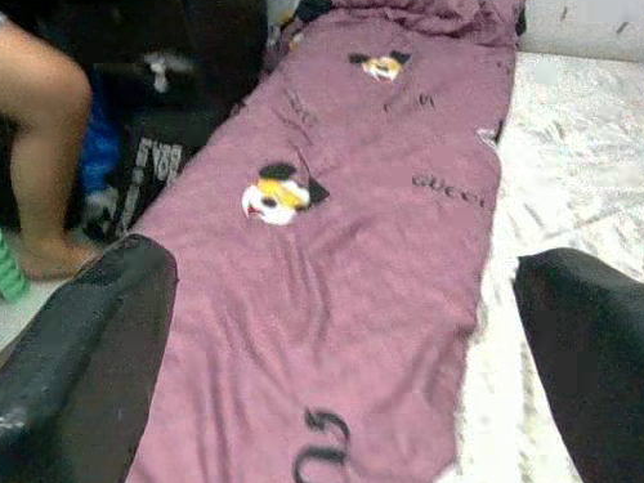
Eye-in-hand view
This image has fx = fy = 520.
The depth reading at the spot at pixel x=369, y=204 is 64.1 centimeters.
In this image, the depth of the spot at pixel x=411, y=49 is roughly 102.7 centimeters.
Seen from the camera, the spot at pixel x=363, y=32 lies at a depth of 108.0 centimeters.
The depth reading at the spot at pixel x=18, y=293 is 104.7 centimeters.
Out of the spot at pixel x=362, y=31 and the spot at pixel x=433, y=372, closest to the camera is the spot at pixel x=433, y=372.
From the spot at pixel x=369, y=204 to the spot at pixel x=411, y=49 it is 52.1 centimeters.
